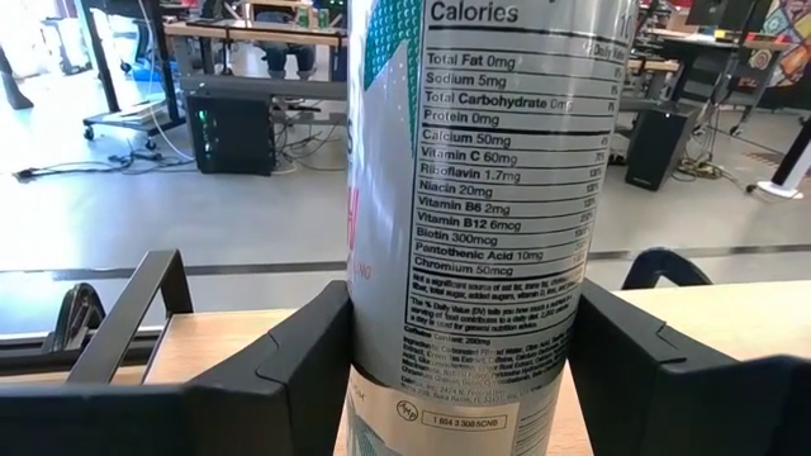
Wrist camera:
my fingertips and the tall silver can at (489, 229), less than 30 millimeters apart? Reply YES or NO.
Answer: NO
